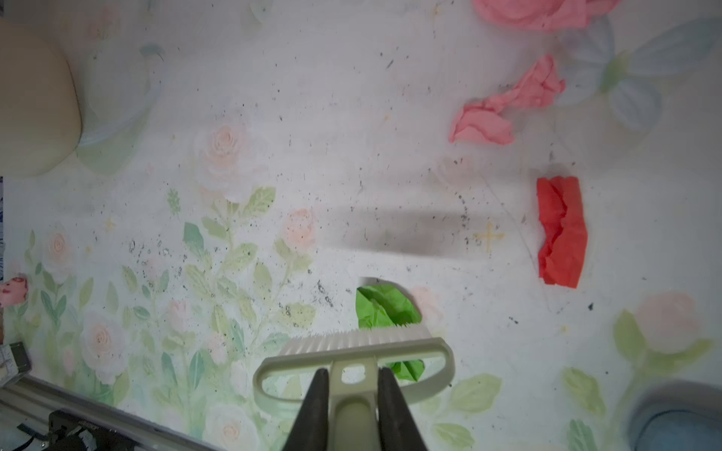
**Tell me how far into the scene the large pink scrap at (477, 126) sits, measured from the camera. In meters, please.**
approximately 0.223 m

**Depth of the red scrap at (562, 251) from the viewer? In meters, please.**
approximately 0.209 m

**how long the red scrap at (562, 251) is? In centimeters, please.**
approximately 8.4 cm

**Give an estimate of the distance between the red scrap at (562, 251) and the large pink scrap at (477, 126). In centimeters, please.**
approximately 12.1 cm

